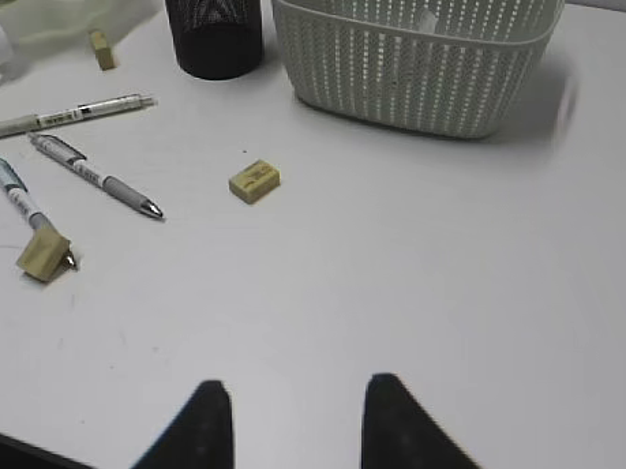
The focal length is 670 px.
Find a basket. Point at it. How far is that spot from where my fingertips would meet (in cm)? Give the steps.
Where the fingertips would meet: pixel (299, 432), depth ≈ 12.1 cm
Basket: pixel (412, 56), depth ≈ 45.5 cm
Ahead = object depth − fingertip depth = 45.5 − 12.1 = 33.4 cm
Right of the fingertips ≈ 7.4 cm
Down from the fingertips ≈ -18.5 cm
Distance = √(ahead² + right² + down²) = √(33.4² + 7.4² + (-18.5)²) = 38.9 cm
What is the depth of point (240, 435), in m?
0.363
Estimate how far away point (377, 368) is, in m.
0.386
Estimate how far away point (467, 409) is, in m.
0.368
